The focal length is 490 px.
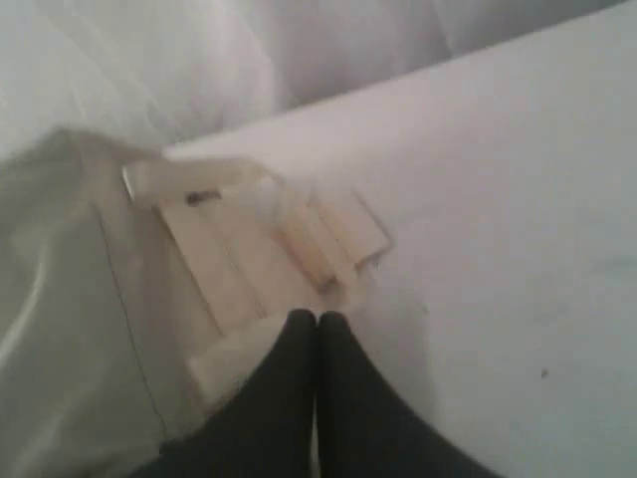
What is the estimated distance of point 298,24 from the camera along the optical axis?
67.6 centimetres

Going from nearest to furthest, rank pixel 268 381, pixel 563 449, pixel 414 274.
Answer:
pixel 268 381, pixel 563 449, pixel 414 274

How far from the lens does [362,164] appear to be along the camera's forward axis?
577 millimetres

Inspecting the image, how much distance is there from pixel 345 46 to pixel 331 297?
0.397m

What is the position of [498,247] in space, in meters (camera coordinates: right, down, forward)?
(0.158, 0.026, 0.429)

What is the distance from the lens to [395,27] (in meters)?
0.679

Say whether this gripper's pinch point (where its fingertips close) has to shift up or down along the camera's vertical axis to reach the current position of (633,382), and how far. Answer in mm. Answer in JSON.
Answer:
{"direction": "down", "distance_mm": 76}

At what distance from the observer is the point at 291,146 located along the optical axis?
66.2 centimetres

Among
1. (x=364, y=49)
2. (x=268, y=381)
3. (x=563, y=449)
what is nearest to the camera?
(x=268, y=381)

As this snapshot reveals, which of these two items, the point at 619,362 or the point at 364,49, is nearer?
the point at 619,362

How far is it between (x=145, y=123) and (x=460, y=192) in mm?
545

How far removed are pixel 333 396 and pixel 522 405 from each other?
1.019 feet

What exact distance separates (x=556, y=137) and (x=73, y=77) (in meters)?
0.661

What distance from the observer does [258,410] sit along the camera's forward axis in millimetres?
75

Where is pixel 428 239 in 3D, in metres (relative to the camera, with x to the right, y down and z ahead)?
(0.105, 0.020, 0.465)

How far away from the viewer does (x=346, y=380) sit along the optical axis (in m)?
0.085

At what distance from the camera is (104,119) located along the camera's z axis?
79.9 cm

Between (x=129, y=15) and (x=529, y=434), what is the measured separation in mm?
665

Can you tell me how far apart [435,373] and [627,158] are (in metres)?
0.257

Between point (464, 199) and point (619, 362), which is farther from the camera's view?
point (464, 199)

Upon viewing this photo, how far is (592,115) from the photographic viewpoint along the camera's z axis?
48.7 cm

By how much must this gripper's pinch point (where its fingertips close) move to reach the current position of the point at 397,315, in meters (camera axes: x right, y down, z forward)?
(0.070, 0.052, 0.304)

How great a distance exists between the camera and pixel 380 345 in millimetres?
412

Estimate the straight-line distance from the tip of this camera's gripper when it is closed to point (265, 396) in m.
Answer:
0.042

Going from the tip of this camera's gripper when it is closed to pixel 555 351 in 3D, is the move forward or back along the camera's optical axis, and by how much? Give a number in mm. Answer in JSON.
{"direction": "forward", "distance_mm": 235}

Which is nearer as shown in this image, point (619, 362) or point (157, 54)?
point (619, 362)

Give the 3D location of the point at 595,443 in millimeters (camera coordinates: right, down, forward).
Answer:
(175, 142, 310)
